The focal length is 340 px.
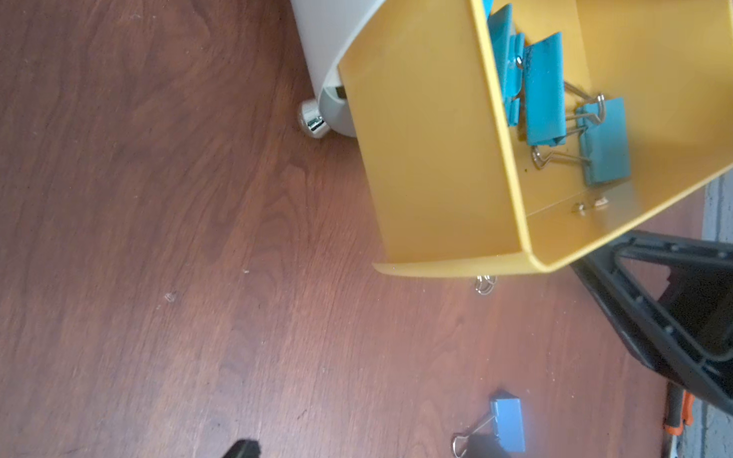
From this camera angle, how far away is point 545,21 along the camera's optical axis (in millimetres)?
226

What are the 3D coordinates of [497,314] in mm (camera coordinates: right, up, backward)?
(133, -82, -336)

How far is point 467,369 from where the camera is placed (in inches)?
12.22

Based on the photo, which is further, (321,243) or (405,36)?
(321,243)

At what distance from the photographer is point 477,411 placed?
31.2 cm

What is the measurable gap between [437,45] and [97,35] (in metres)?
0.195

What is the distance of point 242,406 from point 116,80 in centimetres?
19.4

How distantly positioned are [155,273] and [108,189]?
0.049m

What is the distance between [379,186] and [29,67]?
0.612 ft

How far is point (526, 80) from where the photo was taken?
0.198 m

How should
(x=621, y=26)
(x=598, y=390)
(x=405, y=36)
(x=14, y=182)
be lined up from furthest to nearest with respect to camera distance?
(x=598, y=390) > (x=621, y=26) > (x=14, y=182) > (x=405, y=36)

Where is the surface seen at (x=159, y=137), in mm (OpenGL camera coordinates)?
(-121, 49, -201)

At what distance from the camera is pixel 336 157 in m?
0.258

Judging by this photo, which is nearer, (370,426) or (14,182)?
(14,182)

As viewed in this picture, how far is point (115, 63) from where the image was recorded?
194 millimetres

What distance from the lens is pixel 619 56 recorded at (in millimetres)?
231

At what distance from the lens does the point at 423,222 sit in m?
0.124

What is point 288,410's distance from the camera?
224 mm

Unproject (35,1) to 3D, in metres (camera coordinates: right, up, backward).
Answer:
(-0.167, 0.107, -0.179)

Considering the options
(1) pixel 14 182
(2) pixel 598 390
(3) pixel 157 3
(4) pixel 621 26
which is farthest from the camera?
(2) pixel 598 390

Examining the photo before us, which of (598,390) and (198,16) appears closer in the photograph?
(198,16)

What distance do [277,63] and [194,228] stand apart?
0.120m

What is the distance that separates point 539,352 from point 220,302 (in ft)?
1.100
